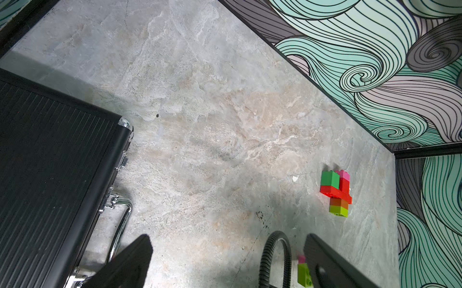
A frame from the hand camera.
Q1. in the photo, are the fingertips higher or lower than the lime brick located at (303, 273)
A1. Higher.

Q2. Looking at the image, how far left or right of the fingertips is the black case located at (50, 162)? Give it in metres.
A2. 0.196 metres to the left.

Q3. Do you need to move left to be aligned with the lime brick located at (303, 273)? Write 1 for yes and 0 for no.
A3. 0

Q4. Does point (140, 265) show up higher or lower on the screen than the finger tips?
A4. Lower.

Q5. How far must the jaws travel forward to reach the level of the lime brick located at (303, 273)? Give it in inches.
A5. 4.8 inches.

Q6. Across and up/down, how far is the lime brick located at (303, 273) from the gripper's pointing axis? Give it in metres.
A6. 0.153 metres to the right and 0.276 metres down.

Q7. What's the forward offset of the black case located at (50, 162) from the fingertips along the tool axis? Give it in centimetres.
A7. 9.1 centimetres.

